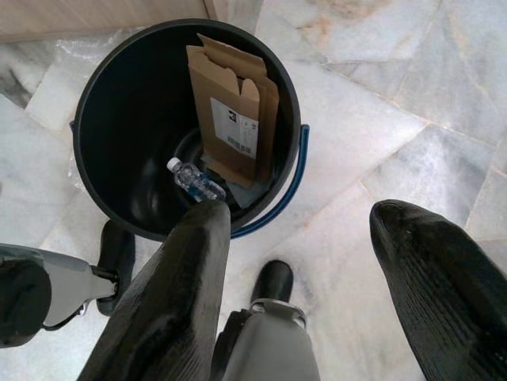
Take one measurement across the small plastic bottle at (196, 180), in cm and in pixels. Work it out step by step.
Real size ~ 5.0 cm
Edges: (187, 192), (203, 173)
Size in the image = sqrt((203 - 187)**2 + (192 - 173)**2) = 25 px
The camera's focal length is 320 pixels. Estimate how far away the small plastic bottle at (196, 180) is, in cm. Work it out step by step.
Distance from the camera = focal length * real size / size in the image = 320 * 5.0 / 25 = 64.0 cm
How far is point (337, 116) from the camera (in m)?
0.678
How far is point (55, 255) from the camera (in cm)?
40.1
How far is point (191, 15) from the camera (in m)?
0.610
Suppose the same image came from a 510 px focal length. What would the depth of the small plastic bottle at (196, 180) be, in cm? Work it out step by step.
Distance from the camera = focal length * real size / size in the image = 510 * 5.0 / 25 = 102.0 cm
